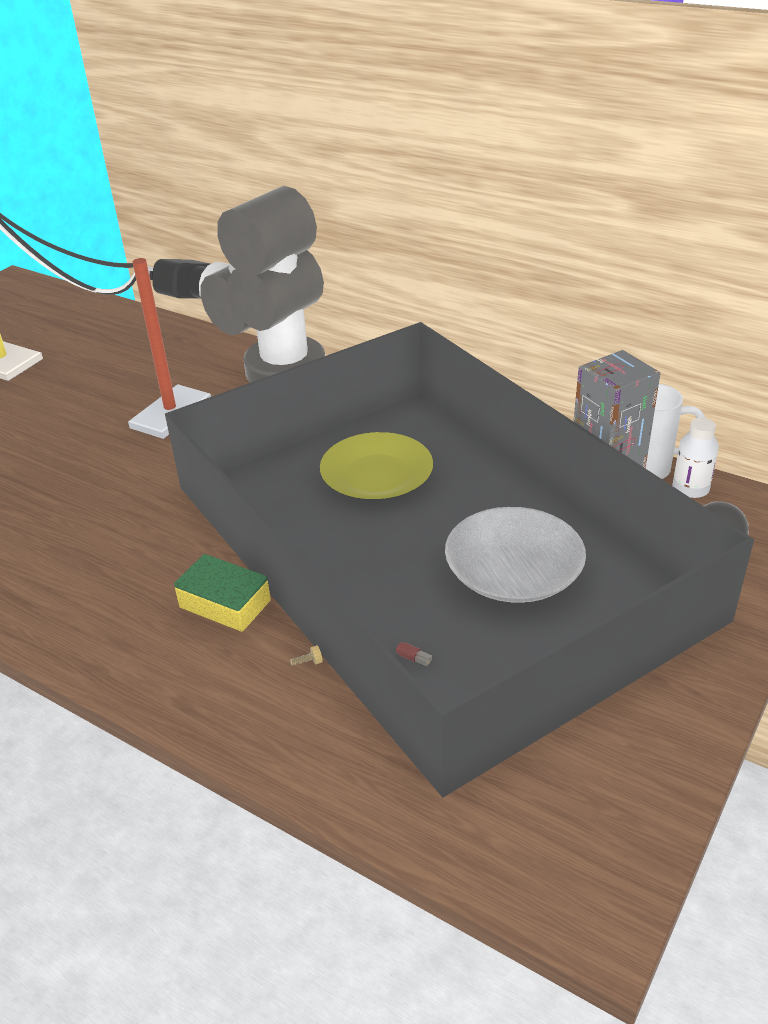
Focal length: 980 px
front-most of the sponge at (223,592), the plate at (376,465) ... sponge
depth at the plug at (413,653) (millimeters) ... 1053
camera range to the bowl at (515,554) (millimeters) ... 1184
